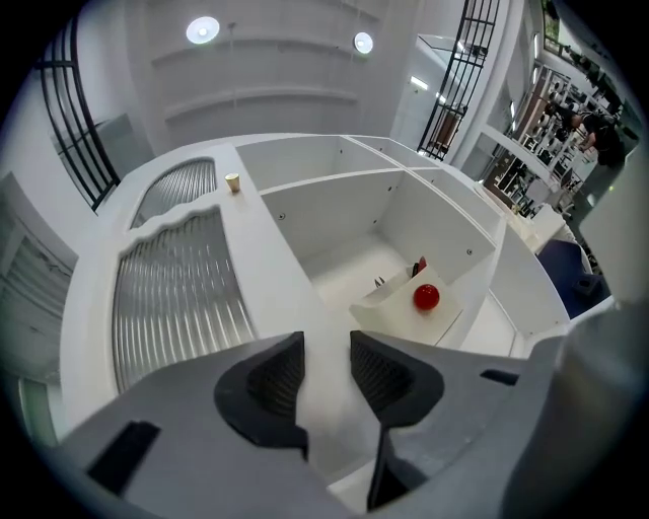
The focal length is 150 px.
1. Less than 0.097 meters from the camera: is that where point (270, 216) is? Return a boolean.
False
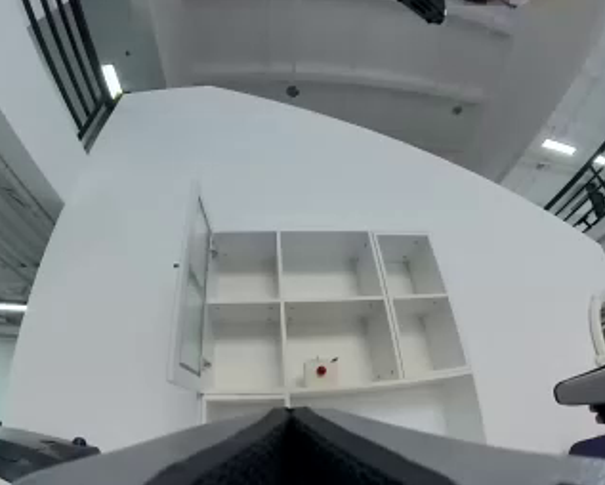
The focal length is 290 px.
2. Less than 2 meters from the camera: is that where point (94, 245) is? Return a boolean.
True
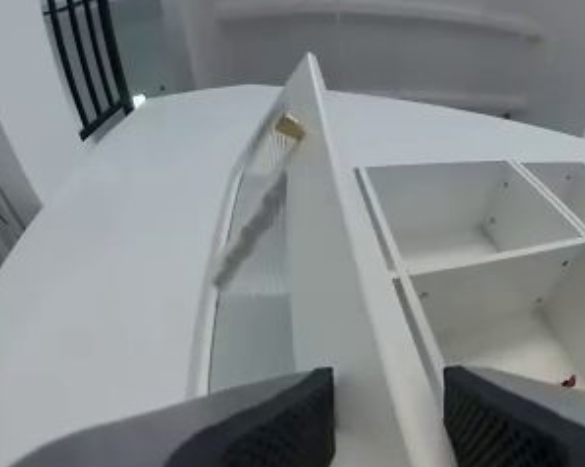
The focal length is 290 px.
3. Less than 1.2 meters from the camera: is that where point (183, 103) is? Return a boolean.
False
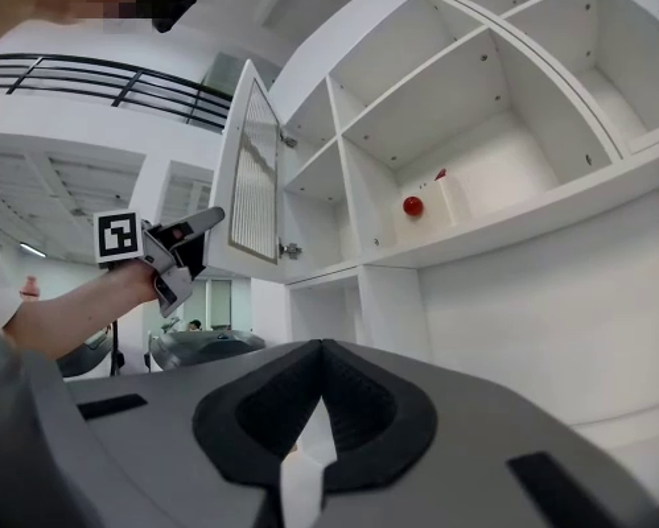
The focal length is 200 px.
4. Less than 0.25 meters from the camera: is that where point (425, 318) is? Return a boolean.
False
